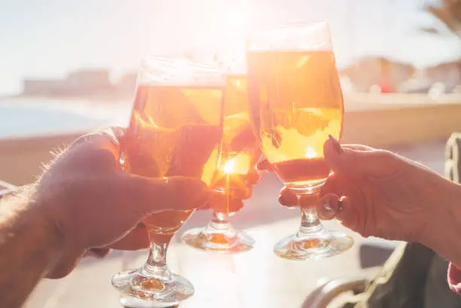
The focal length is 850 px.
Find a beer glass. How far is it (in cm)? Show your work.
Location: (171, 152)
Edges: (157, 306), (184, 59)
Size in pixels = sqrt((184 - 157)**2 + (306 - 59)**2) = 248 px
Real size ~ 18.5 cm
Depth = focal length * real size / size in pixels = 850 * 18.5 / 248 = 63.4 cm
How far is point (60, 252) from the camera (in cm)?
63.6
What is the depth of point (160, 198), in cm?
60.9
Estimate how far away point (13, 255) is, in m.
0.596
